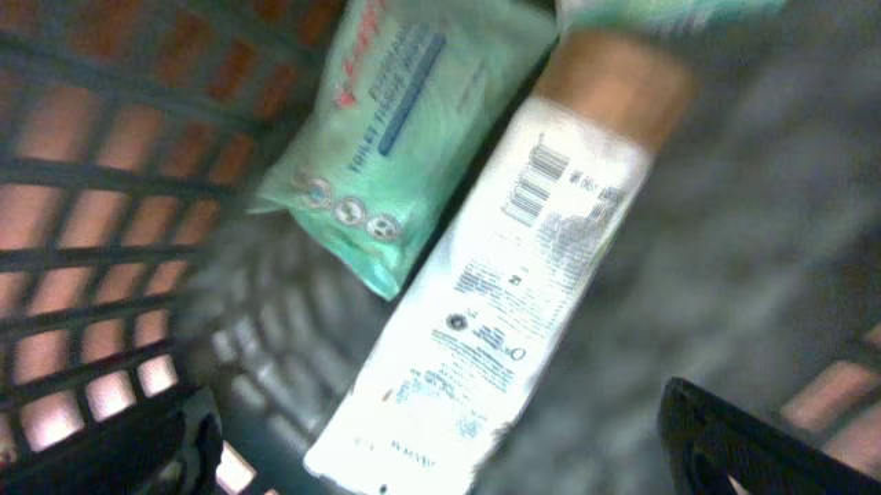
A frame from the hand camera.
Euclidean distance to the teal packet at (432,59) from fingertips	12.9 cm.
